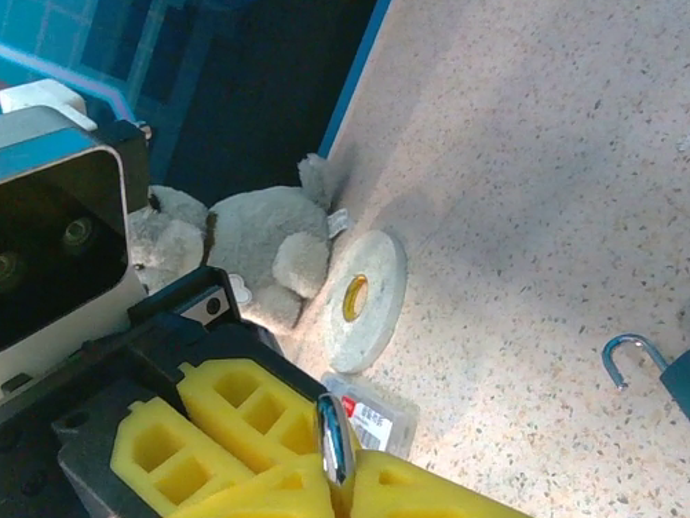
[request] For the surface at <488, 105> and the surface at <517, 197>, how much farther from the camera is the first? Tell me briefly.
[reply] Relative to the surface at <517, 197>, the surface at <488, 105> is further back by 59 mm.
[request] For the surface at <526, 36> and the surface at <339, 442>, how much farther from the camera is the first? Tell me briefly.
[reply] Relative to the surface at <339, 442>, the surface at <526, 36> is further back by 289 mm.
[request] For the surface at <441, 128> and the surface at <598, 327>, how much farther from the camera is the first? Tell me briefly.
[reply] Relative to the surface at <598, 327>, the surface at <441, 128> is further back by 188 mm.
